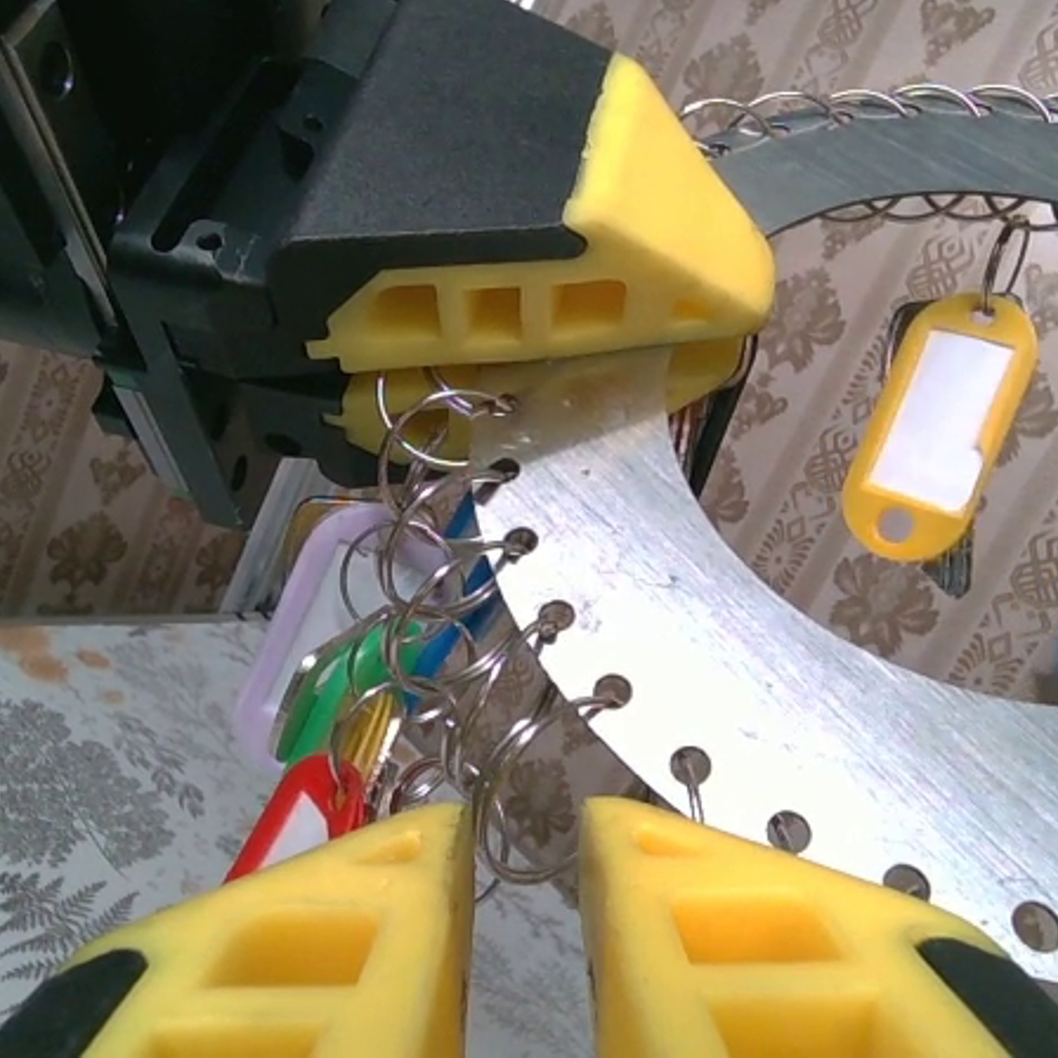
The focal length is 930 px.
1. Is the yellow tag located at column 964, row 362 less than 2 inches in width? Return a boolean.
true
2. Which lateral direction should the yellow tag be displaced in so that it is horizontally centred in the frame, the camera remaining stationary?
left
